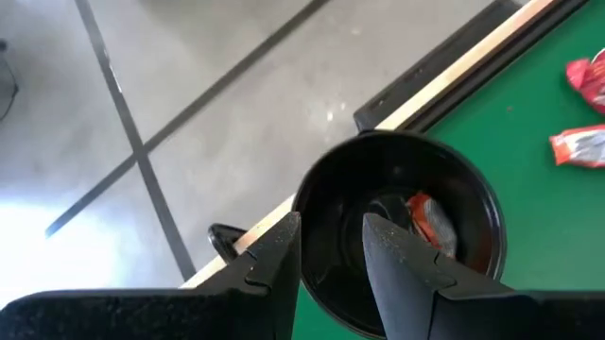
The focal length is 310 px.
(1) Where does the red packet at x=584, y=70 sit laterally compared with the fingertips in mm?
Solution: 257 mm right
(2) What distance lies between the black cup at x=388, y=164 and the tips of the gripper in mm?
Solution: 185 mm
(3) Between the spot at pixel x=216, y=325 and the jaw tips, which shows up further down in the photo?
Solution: the spot at pixel x=216, y=325
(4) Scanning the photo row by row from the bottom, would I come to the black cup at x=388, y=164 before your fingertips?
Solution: no
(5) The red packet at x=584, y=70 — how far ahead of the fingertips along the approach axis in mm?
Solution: 212 mm
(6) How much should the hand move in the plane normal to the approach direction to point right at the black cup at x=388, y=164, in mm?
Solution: 65 mm right, 33 mm down
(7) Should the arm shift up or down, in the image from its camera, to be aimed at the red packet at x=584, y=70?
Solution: up
